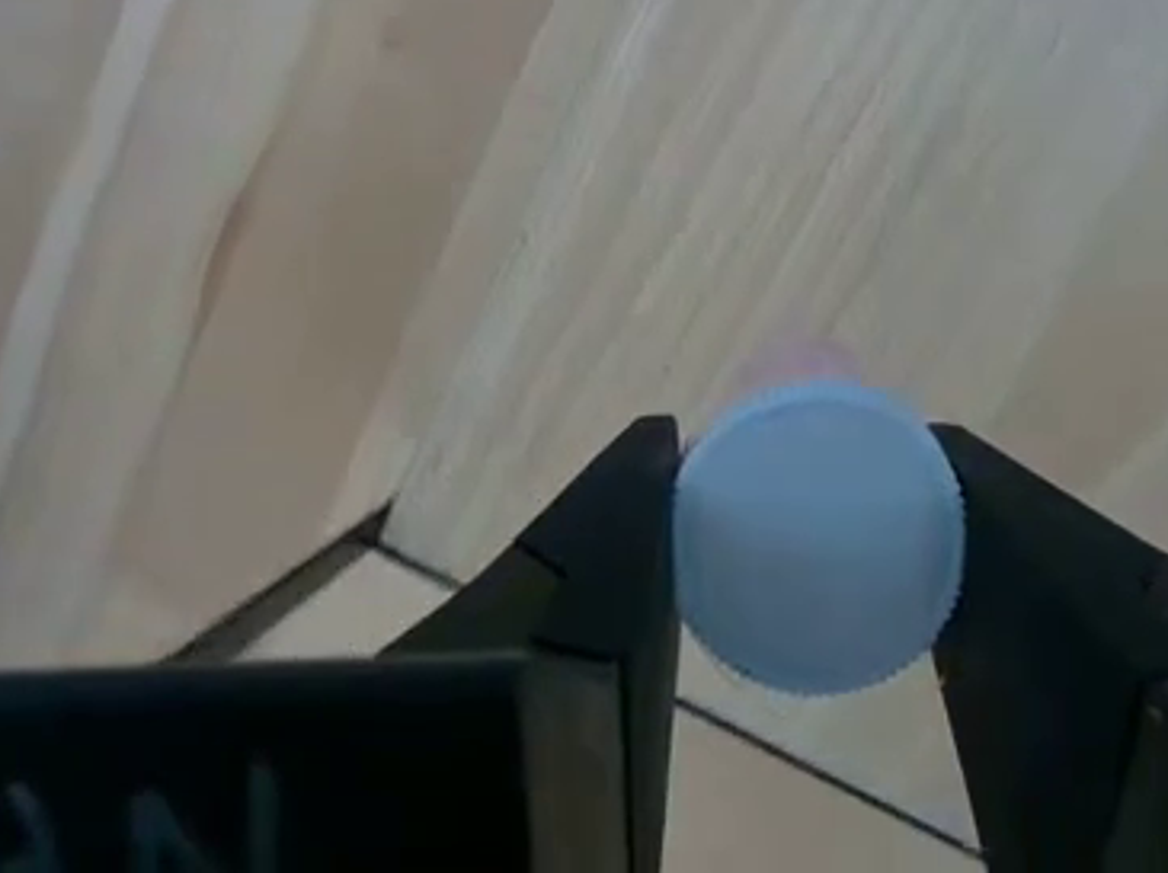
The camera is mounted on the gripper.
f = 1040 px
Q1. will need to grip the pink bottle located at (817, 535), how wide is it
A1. Around 2.7cm, I'd say.

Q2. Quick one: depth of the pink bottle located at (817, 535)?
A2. The pink bottle located at (817, 535) sits about 9.0cm away.

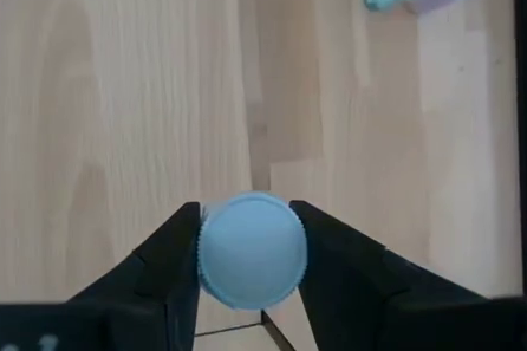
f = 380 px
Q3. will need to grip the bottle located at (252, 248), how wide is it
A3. Around 2.4cm, I'd say.

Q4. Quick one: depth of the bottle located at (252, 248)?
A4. The bottle located at (252, 248) sits about 8.3cm away.

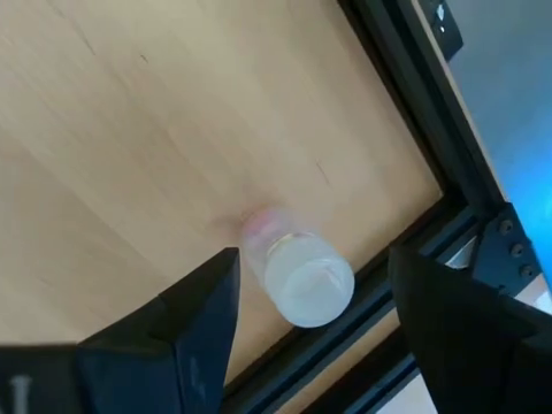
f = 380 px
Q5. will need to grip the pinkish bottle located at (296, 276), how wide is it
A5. Around 3.0cm, I'd say.

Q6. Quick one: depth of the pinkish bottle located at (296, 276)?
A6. The pinkish bottle located at (296, 276) sits about 13.8cm away.

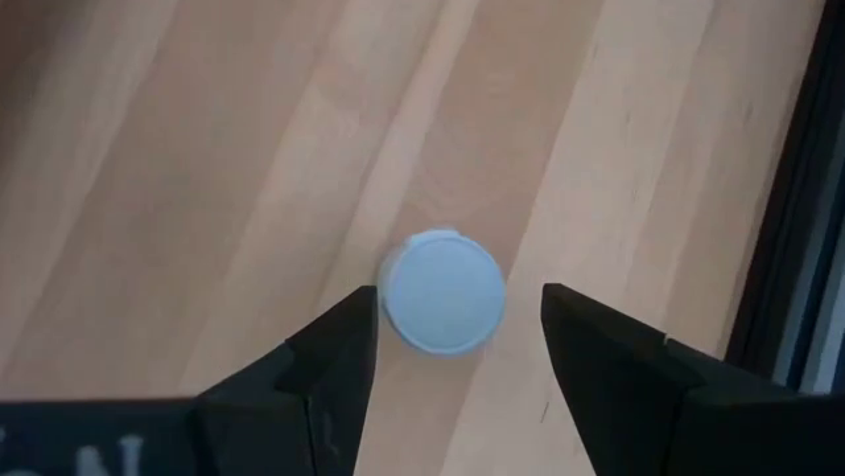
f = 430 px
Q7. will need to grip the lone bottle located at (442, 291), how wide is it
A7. Around 2.9cm, I'd say.

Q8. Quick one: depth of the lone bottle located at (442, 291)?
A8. The lone bottle located at (442, 291) sits about 9.4cm away.

